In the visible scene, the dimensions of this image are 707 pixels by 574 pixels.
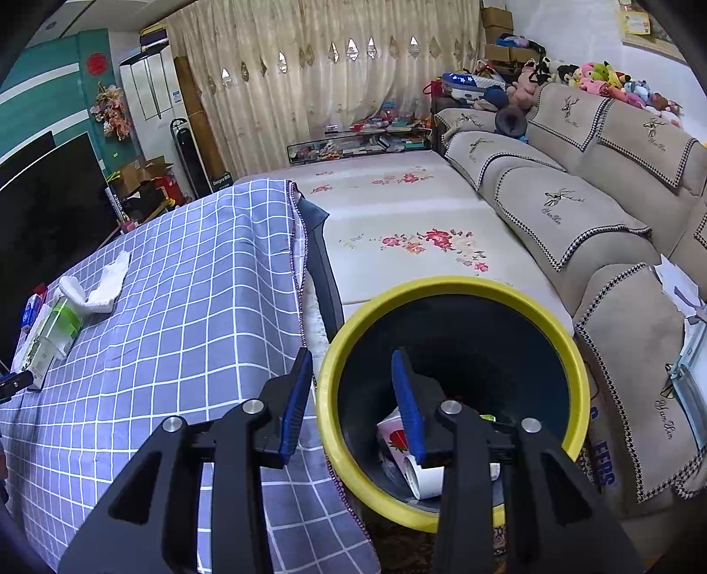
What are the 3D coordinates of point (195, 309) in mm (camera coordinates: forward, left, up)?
(210, 136, -18)

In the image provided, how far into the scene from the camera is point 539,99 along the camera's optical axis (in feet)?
3.79

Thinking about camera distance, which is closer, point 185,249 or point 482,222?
point 185,249

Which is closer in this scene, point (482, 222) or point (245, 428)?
point (245, 428)

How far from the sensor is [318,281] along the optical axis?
0.51 meters

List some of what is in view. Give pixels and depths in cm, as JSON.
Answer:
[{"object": "floral mat", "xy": [419, 221], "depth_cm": 120.8}, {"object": "yellow-rimmed bin", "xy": [441, 285], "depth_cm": 25.6}, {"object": "crumpled carton", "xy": [393, 437], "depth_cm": 27.8}, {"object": "sofa", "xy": [574, 212], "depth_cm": 65.5}]

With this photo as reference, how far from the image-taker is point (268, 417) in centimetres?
7.4

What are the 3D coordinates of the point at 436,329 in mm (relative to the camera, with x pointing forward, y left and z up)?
(275, -90, -42)

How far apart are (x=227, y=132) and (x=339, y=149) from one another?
1169 millimetres

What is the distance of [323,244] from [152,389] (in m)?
0.41

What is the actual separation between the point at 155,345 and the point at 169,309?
0.138 feet

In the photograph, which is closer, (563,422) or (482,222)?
(563,422)

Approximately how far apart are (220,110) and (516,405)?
9.635 feet

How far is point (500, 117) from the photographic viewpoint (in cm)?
138.8

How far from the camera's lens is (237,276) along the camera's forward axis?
23.1 cm

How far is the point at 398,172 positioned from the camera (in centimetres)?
169.6

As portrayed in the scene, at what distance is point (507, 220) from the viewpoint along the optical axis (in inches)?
40.62

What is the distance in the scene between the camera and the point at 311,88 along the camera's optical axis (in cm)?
200.6
